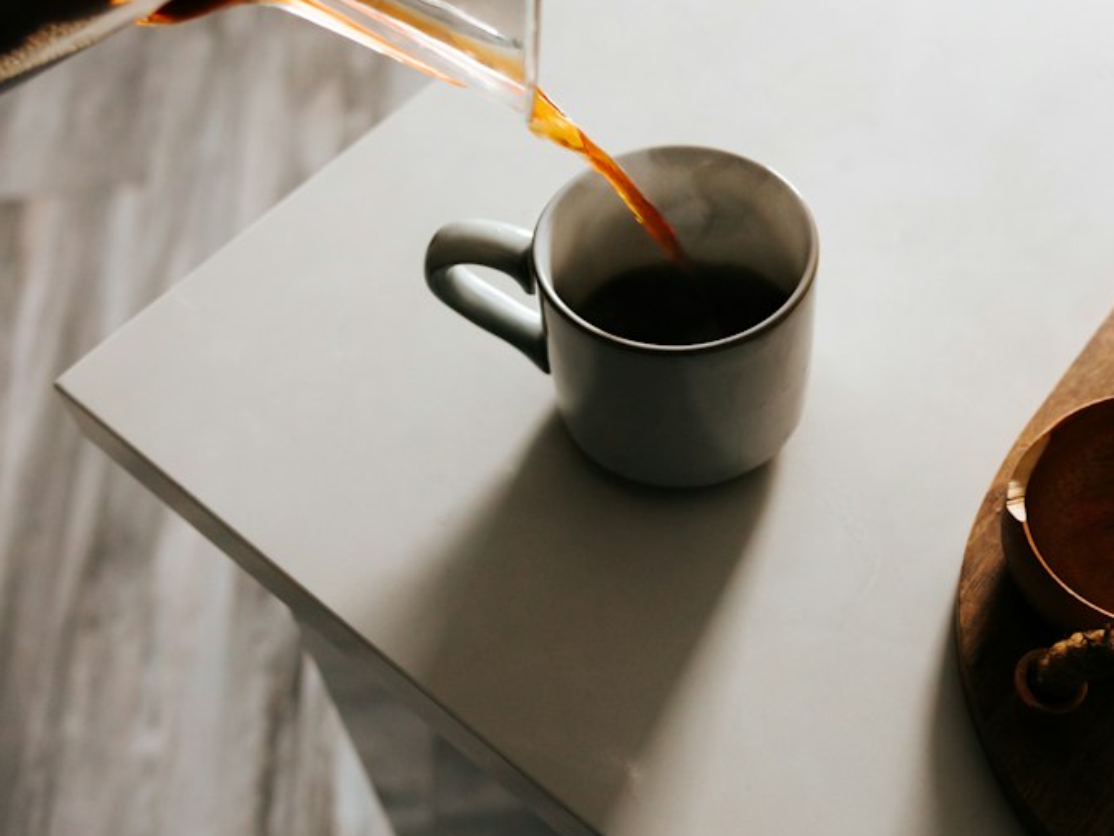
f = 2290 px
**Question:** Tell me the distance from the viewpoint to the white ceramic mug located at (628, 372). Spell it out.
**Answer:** Seven hundred millimetres

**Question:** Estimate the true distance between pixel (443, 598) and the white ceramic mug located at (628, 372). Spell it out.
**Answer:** One hundred seven millimetres

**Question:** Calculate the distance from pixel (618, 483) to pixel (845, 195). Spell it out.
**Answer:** One hundred fifty-two millimetres

